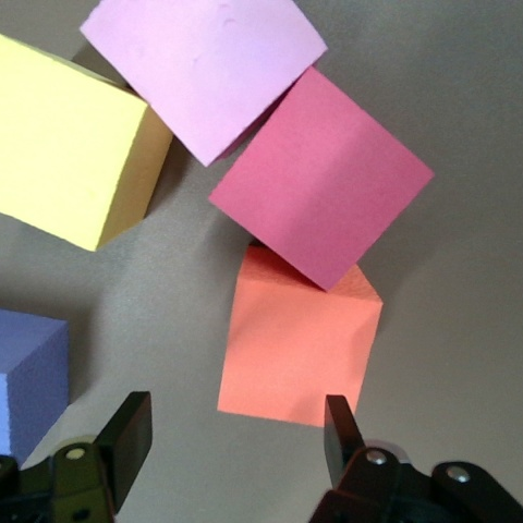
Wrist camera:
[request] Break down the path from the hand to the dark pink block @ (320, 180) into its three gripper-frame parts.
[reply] 0.031 m to the right, 0.094 m up and 0.001 m back
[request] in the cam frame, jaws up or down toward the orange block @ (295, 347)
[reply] Up
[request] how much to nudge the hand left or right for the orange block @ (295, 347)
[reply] 0.024 m to the right
